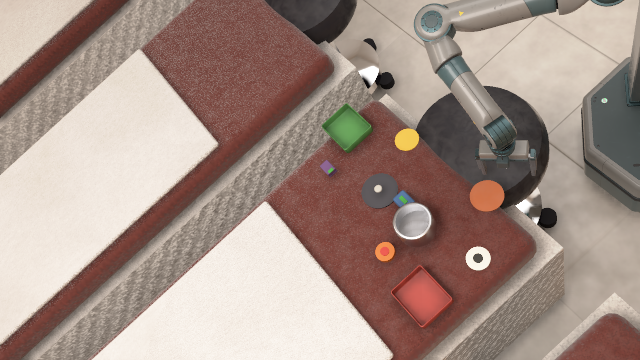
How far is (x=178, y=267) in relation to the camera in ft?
8.120

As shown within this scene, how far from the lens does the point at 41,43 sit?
2.841m

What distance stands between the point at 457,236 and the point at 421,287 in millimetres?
185

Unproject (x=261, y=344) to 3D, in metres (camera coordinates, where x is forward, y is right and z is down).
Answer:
(1.874, -0.179, 0.503)

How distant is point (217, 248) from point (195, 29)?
3.275ft

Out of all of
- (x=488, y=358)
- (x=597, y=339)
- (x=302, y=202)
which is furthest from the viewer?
(x=488, y=358)

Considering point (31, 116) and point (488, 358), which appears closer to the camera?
point (488, 358)

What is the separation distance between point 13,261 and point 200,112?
92.3cm

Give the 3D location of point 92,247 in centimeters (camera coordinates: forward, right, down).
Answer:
(225.7, -83.7, 24.8)

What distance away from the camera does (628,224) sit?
2.334 m

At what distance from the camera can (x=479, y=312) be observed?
181.5 cm

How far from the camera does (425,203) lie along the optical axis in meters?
1.891

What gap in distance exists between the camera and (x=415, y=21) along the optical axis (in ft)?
5.381

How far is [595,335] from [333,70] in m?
1.279

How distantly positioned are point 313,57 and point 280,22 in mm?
244

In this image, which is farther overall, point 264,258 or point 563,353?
point 264,258

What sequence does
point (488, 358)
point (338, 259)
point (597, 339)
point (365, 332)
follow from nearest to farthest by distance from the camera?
1. point (597, 339)
2. point (365, 332)
3. point (338, 259)
4. point (488, 358)

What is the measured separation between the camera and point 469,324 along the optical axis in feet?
5.944

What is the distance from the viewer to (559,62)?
2694 mm

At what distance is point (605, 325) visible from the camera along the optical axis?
5.214 ft

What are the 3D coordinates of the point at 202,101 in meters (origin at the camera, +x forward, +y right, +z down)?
(2.378, -0.456, -0.304)

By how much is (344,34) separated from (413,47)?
1.284ft

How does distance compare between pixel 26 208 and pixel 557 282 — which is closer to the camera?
pixel 557 282
